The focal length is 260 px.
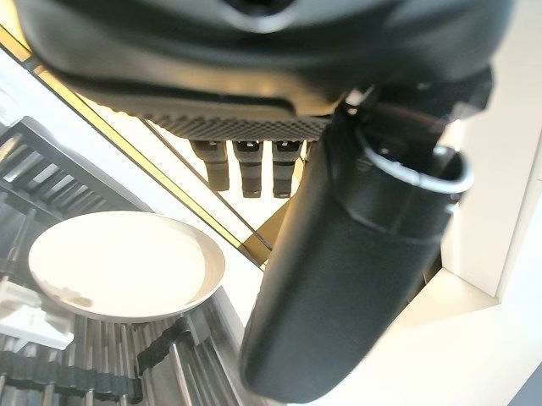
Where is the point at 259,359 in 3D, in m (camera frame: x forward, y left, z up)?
(0.077, 0.007, -0.043)

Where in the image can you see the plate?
[128, 265]

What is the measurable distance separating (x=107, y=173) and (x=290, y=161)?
0.389 meters

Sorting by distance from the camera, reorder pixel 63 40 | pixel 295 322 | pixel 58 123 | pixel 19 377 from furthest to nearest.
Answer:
pixel 58 123, pixel 19 377, pixel 295 322, pixel 63 40

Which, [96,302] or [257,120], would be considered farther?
[96,302]

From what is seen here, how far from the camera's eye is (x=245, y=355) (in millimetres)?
85

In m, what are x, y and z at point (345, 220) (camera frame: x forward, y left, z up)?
(0.048, -0.012, -0.001)

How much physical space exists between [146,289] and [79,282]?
6.6cm

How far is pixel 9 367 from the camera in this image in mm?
180

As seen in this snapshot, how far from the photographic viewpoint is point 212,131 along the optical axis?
74 mm

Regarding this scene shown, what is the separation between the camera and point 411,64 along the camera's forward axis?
0.045 metres

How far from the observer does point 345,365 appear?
0.067 m

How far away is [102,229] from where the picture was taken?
1.146 ft

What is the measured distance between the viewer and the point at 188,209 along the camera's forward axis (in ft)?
1.967

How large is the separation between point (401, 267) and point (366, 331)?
0.020 meters

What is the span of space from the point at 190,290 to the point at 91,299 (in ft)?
0.328

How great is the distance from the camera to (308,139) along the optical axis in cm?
8.3
